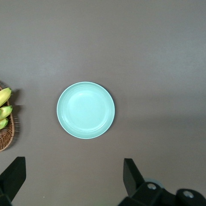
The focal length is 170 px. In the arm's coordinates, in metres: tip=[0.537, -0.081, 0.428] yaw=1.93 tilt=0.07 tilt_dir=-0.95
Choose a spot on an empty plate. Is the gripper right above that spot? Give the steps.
Empty plate: at (86, 109)
Going straight down, the gripper lands at: (91, 109)
Gap right in the picture ~ -0.017 m
Gap up in the picture ~ -0.002 m
Picture right, in the arm's axes = (cos(yaw), sin(yaw)) = (cos(1.93), sin(1.93)) = (-0.352, 0.936)
Picture up, in the arm's axes = (-sin(yaw), cos(yaw)) = (-0.936, -0.352)
Move = gap right * picture right + gap up * picture up = -0.017 * (-0.352, 0.936) + (-0.002) * (-0.936, -0.352) = (0.008, -0.015) m
Target = tip + move = (0.537, -0.081) + (0.008, -0.015) = (0.545, -0.096) m
Distance to move = sqrt(0.008**2 + (-0.015)**2) = 0.017 m
Lined up (within 0.02 m)? 0.017 < 0.02, so yes
